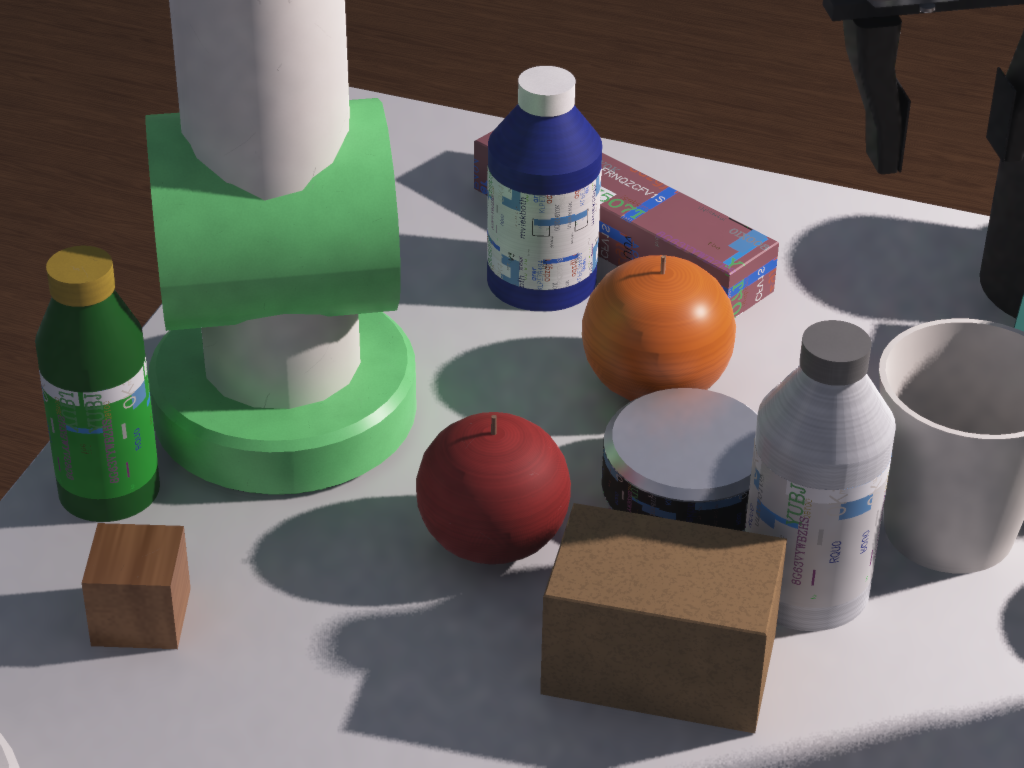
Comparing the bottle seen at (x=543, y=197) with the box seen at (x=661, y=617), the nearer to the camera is the box.
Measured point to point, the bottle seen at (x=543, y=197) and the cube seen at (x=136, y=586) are 32.1 cm apart.
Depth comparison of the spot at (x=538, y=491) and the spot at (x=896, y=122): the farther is the spot at (x=538, y=491).
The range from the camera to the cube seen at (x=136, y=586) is 99.3 cm.
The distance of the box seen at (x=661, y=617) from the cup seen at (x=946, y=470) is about 16.1 cm.
